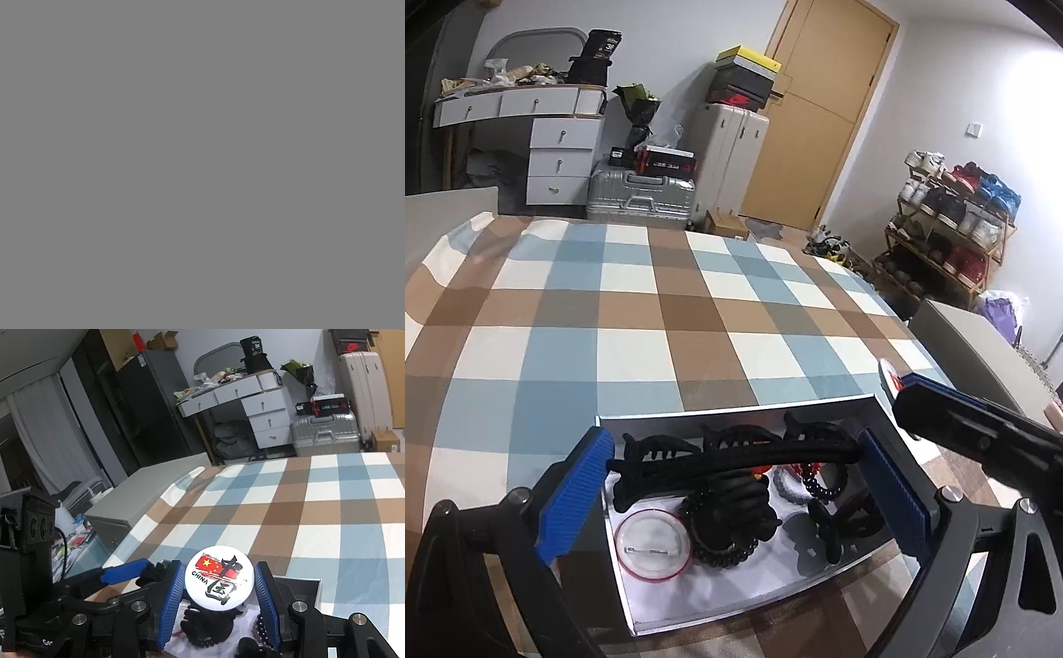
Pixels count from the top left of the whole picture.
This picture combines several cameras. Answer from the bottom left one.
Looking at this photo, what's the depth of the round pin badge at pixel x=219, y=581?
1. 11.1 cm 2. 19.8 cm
1
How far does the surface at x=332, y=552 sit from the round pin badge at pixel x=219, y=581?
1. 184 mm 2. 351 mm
1
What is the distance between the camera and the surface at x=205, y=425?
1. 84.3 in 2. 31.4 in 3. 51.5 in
1
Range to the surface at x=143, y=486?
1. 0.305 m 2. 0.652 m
2
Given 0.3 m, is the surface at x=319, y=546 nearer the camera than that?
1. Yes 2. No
1
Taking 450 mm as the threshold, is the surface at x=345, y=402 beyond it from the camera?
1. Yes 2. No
1
